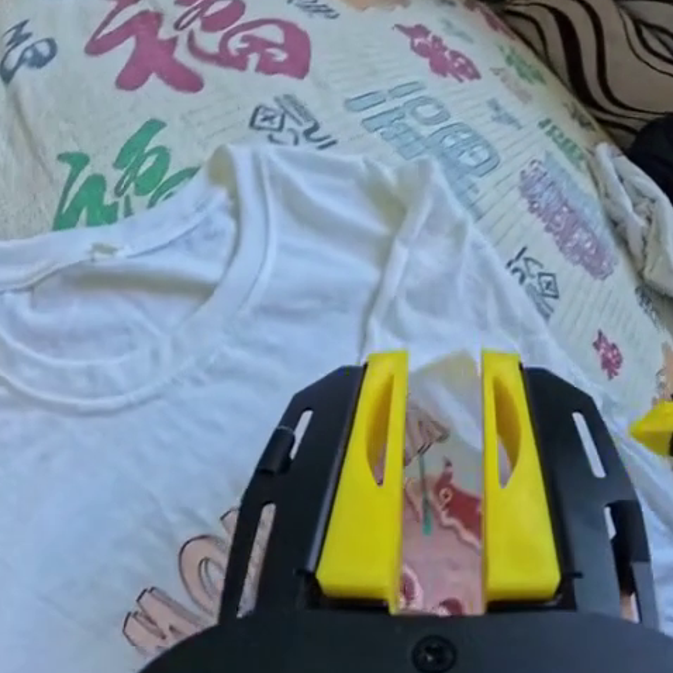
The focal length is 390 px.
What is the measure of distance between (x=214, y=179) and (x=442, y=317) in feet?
0.738

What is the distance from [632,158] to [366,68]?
0.559m

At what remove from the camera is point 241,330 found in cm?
27.7

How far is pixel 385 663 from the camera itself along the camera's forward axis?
0.144ft

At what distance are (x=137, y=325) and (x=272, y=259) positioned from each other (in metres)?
0.109

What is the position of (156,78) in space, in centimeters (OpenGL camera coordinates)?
(-19.1, 24.5, -33.1)

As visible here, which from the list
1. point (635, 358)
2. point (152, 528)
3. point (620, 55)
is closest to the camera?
point (152, 528)

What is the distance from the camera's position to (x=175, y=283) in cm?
27.4

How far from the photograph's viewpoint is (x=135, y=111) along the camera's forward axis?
31.2 cm

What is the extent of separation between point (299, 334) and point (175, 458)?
118mm

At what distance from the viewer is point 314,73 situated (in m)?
0.404

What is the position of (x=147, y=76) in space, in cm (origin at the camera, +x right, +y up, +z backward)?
(-20.1, 24.6, -32.8)

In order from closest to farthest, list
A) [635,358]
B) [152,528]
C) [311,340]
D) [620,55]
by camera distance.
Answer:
1. [152,528]
2. [311,340]
3. [635,358]
4. [620,55]

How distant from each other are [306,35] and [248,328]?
401 millimetres

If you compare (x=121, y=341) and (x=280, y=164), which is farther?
(x=280, y=164)

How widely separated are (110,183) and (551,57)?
0.994 m

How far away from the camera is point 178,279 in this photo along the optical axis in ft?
0.904

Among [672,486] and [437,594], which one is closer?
[437,594]

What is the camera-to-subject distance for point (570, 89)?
745 mm

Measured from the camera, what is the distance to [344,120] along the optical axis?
38.9 cm

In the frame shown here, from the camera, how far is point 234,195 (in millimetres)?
312

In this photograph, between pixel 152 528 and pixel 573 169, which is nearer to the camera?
pixel 152 528

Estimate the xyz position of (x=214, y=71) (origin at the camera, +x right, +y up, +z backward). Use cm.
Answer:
(-14.1, 26.6, -35.7)
